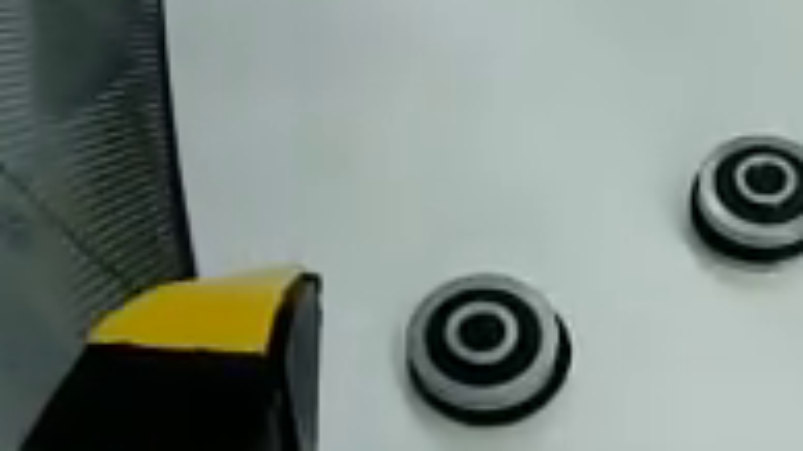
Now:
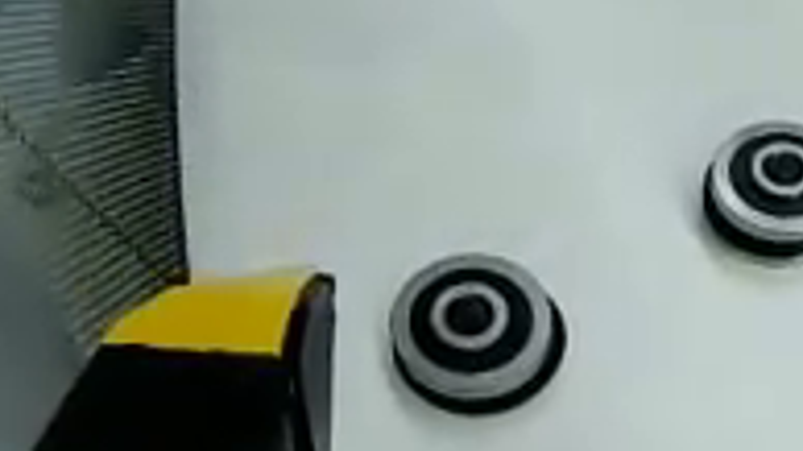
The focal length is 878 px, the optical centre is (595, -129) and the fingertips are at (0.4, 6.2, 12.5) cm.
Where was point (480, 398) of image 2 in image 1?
[492, 409]
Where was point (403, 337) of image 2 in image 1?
[418, 353]
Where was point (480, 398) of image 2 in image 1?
[492, 409]
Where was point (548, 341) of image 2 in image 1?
[555, 354]
